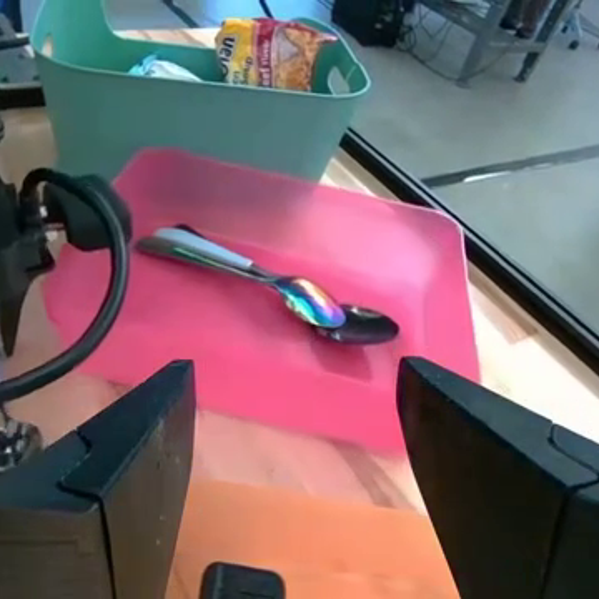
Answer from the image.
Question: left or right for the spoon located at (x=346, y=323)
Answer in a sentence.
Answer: That's right.

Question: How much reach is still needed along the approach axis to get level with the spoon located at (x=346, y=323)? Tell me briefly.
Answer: Close to 26.0 cm.

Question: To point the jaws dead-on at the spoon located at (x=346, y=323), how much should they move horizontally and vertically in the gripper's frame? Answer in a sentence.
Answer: Move 5.1 cm right and 9.9 cm down.

